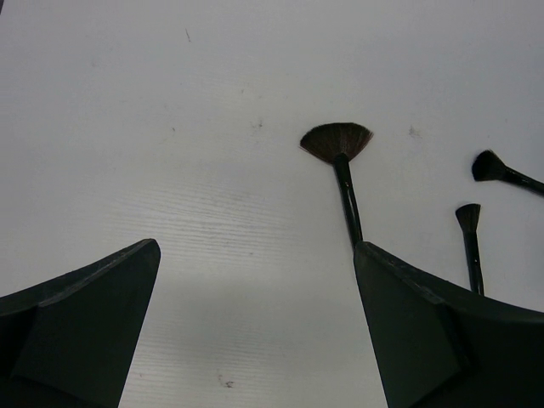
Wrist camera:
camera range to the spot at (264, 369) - 33.2 centimeters
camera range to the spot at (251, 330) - 33.6 centimeters
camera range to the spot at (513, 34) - 46.1 centimeters
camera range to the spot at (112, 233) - 32.8 centimeters
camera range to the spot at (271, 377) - 33.2 centimeters
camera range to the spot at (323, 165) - 37.8 centimeters
